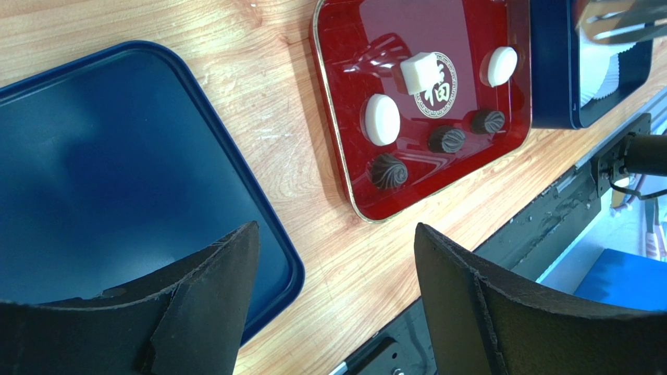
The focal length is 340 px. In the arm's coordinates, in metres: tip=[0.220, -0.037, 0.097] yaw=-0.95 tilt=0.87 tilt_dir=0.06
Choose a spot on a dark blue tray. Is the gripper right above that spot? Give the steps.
Dark blue tray: pixel (131, 186)
Spot straight below the gripper: (267, 199)
Error right in the image ≈ -0.076 m
Error up in the image ≈ 0.015 m
Image right, in the arm's axes = (cos(yaw), sin(yaw)) = (cos(-0.95), sin(-0.95)) = (0.582, -0.813)
Image up, in the arm's axes = (-sin(yaw), cos(yaw)) = (0.813, 0.582)
Move = error right · image right + error up · image up = -0.076 · (0.582, -0.813) + 0.015 · (0.813, 0.582) = (-0.032, 0.071) m
Goal = tip + move = (0.220, -0.037) + (-0.032, 0.071) = (0.188, 0.034) m
Distance to move = √((-0.032)² + 0.071²) = 0.078 m
Lined up (within 0.02 m)? 0.078 ≥ 0.02, so no
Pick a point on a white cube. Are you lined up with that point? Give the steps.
White cube: pixel (420, 69)
Spot straight below the gripper: (267, 199)
Error right in the image ≈ 0.123 m
Error up in the image ≈ 0.093 m
Image right, in the arm's axes = (cos(yaw), sin(yaw)) = (cos(-0.95), sin(-0.95)) = (0.582, -0.813)
Image up, in the arm's axes = (-sin(yaw), cos(yaw)) = (0.813, 0.582)
Move = error right · image right + error up · image up = 0.123 · (0.582, -0.813) + 0.093 · (0.813, 0.582) = (0.147, -0.046) m
Goal = tip + move = (0.220, -0.037) + (0.147, -0.046) = (0.367, -0.083) m
Distance to move = √(0.147² + (-0.046)²) = 0.154 m
Lined up (within 0.02 m)? 0.154 ≥ 0.02, so no
